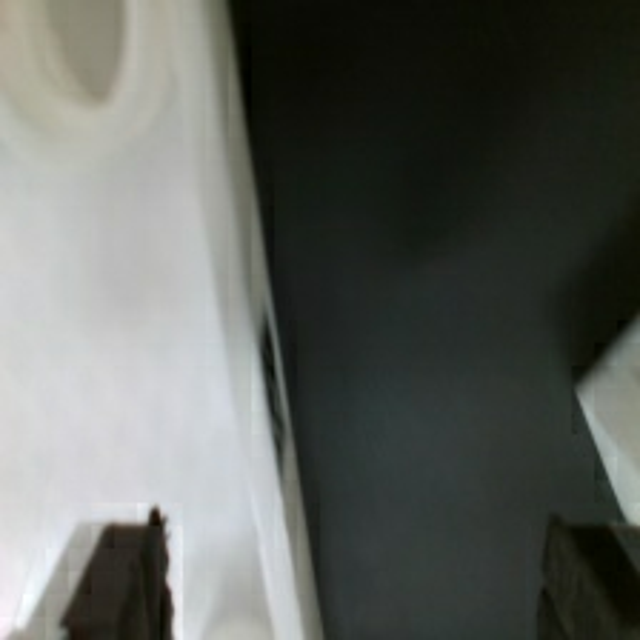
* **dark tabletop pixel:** (430, 287)
